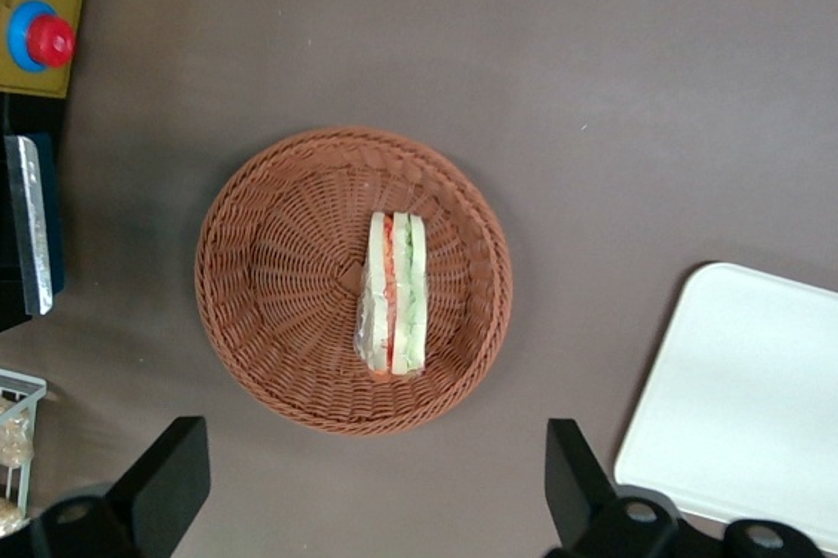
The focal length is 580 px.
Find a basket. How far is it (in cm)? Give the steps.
Location: (272, 278)
Edges: (194, 265), (511, 296)
Size in the image = √((511 − 194)² + (296 − 265)²) = 319 px
Real size ≈ 29.2 cm
Depth = focal length × real size / size in the image = 580 × 29.2 / 319 = 53.1 cm
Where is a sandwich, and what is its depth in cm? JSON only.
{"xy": [392, 293], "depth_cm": 48.8}
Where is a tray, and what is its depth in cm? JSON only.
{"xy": [776, 414], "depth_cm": 57.9}
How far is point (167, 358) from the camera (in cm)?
61.6
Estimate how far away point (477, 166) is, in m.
0.551
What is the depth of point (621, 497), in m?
0.112
